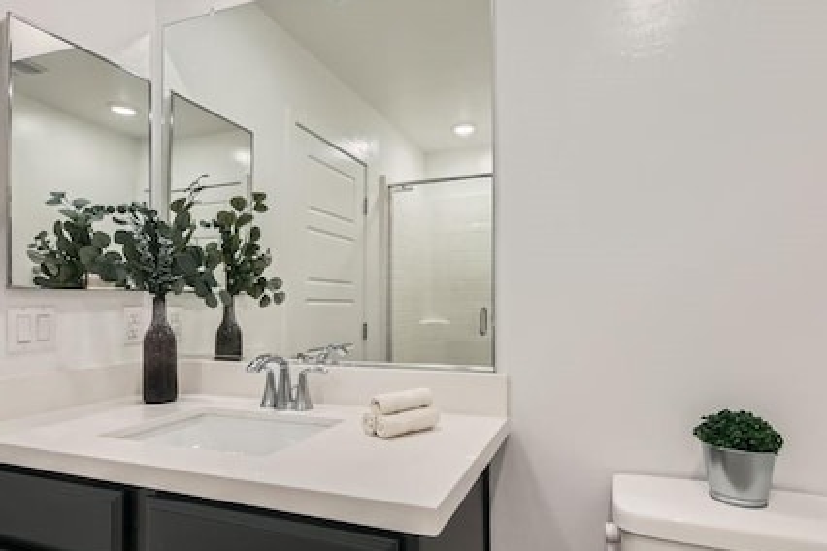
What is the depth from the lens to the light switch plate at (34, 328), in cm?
125.8
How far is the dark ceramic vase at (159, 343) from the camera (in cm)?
141.4
